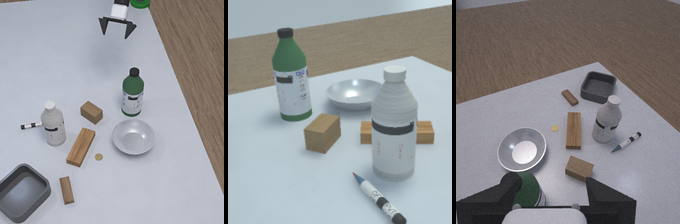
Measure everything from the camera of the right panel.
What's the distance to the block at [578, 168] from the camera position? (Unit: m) ~0.374 metres.
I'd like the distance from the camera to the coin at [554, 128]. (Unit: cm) ~49.9 centimetres.
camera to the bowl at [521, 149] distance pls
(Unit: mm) ~448 millimetres.
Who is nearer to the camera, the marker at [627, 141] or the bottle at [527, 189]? The bottle.
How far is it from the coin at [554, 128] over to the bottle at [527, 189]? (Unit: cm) ~26.6 centimetres.
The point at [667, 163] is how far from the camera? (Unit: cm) ~42.8 centimetres.
